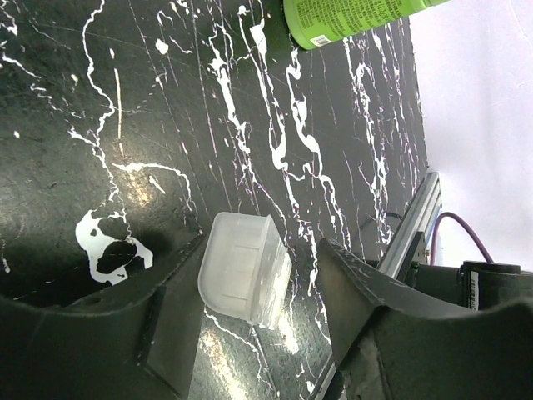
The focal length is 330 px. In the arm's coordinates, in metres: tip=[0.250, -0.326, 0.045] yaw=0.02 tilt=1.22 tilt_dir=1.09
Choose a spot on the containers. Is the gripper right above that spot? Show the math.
Containers: at (241, 271)
Where the gripper would land: (263, 245)
Offset right in the image ≈ -0.016 m
Offset up in the image ≈ -0.010 m
Image right, in the arm's axes = (cos(yaw), sin(yaw)) = (cos(0.02), sin(0.02)) = (1.000, 0.020)
Image up, in the arm's axes = (-sin(yaw), cos(yaw)) = (-0.020, 1.000)
Move = offset right × image right + offset up × image up = -0.016 × (1.000, 0.020) + (-0.010) × (-0.020, 1.000) = (-0.016, -0.010) m
Target = tip + move = (0.250, -0.326) + (-0.016, -0.010) = (0.234, -0.336) m
Length of the move = √((-0.016)² + (-0.010)²) = 0.019 m
Lined up (within 0.02 m)? 0.019 < 0.02, so yes
